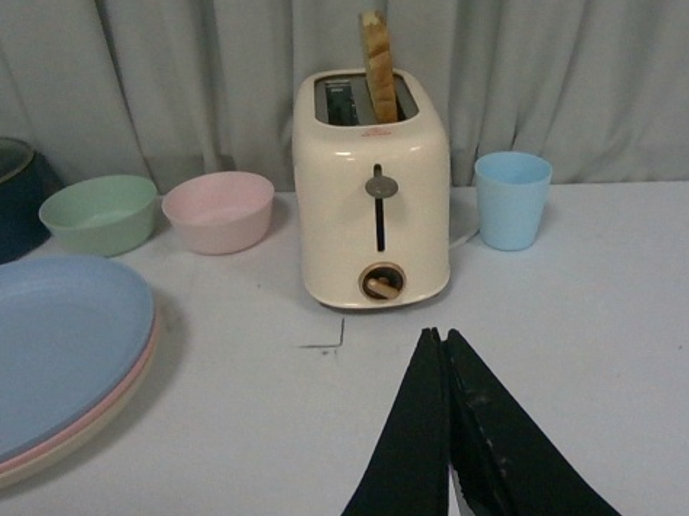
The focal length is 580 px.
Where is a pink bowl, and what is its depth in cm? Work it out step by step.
Pixel: (228, 207)
Endpoints: (164, 212), (271, 212)
Apparent span = 271 - 164 = 107 px
True span ≈ 11.3 cm
Distance = focal length · true span / apparent span = 580 · 11.3 / 107 = 61.3 cm
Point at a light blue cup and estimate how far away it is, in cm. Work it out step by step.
Pixel: (500, 178)
Endpoints: (513, 151), (513, 249)
Apparent span = 249 - 151 = 98 px
True span ≈ 10.5 cm
Distance = focal length · true span / apparent span = 580 · 10.5 / 98 = 62.1 cm
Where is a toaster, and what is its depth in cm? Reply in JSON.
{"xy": [371, 178], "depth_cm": 44.5}
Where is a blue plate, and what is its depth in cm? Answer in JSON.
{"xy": [22, 345], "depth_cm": 47.9}
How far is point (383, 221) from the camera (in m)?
0.454
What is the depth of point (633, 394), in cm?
43.1
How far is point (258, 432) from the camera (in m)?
0.404
